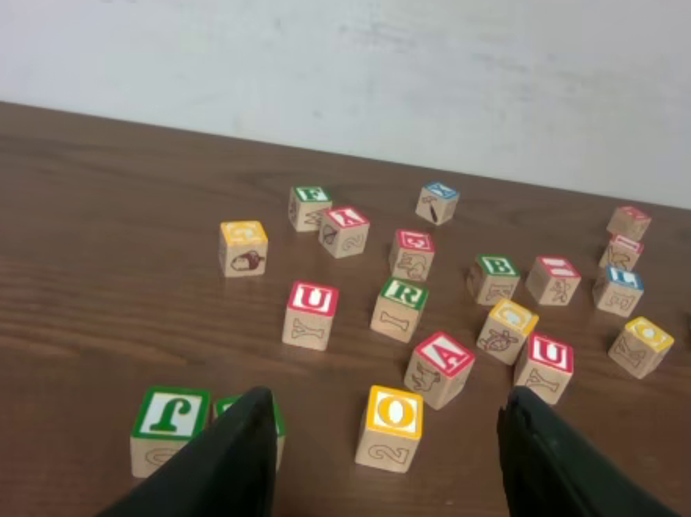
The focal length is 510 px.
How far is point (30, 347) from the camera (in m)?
0.29
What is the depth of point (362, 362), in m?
0.34
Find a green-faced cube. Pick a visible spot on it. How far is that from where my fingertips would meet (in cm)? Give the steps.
Where the fingertips would meet: at (379, 415), depth ≈ 9.5 cm
Green-faced cube: at (403, 296), depth ≈ 35.3 cm
Ahead = object depth - fingertip depth = 35.3 - 9.5 = 25.8 cm
Right of the fingertips ≈ 1.4 cm
Down from the fingertips ≈ 0.9 cm
Distance = √(ahead² + right² + down²) = √(25.8² + 1.4² + 0.9²) = 25.9 cm
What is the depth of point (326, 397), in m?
0.30
